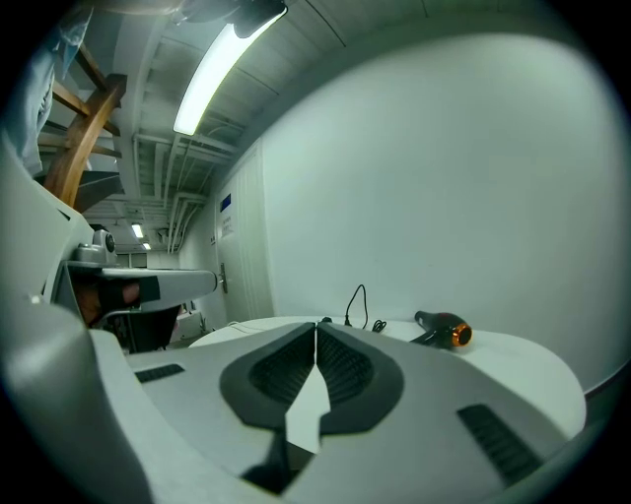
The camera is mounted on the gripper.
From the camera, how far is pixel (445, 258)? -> Roughly 397 mm.
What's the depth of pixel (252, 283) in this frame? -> Approximately 978 mm.
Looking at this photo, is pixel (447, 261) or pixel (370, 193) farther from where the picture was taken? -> Pixel (370, 193) is deeper.
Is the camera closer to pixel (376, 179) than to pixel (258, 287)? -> yes
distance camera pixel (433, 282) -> Its depth is about 415 mm.
